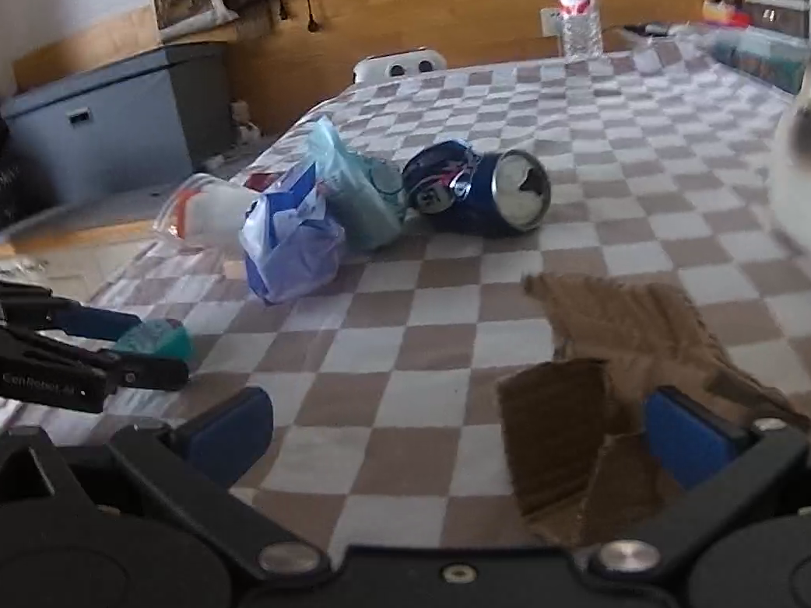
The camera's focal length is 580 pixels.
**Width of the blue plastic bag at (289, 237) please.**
0.057m

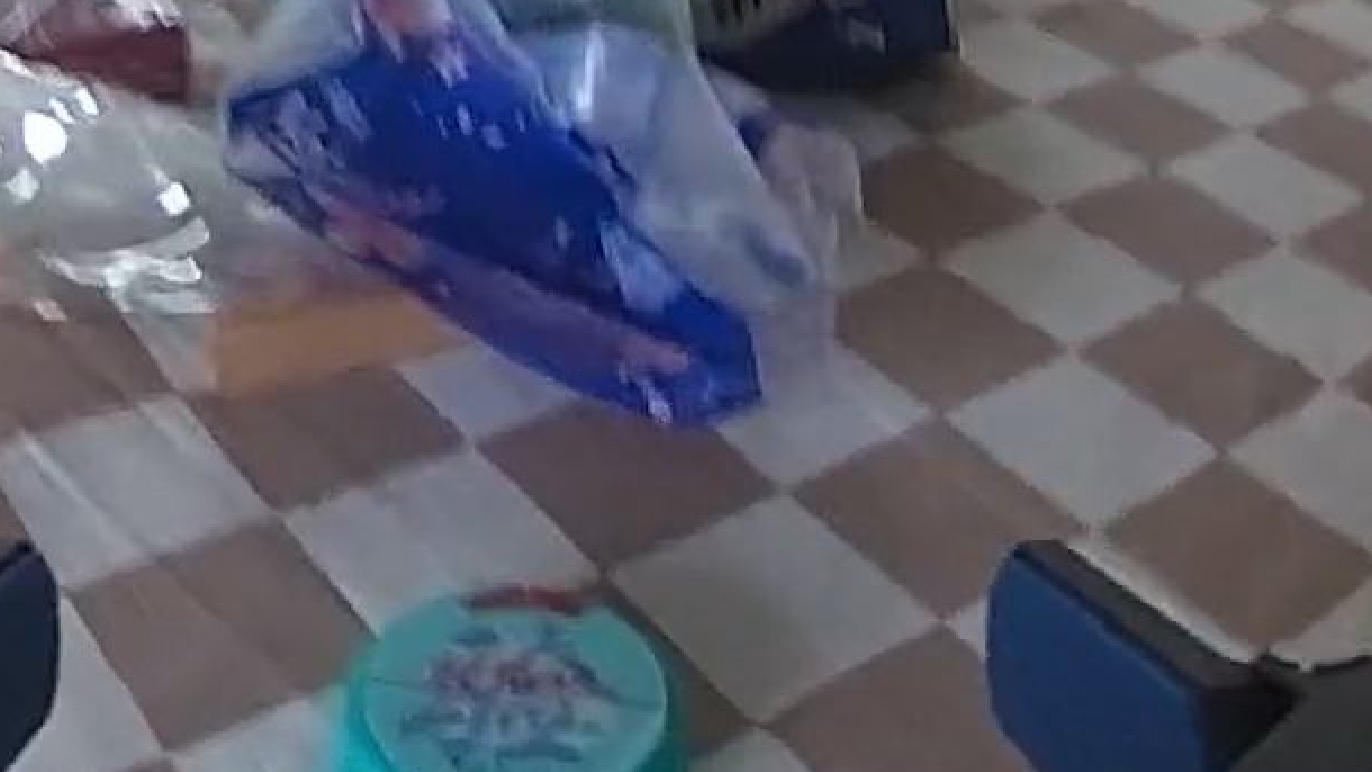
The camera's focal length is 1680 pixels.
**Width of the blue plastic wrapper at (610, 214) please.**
0.061m

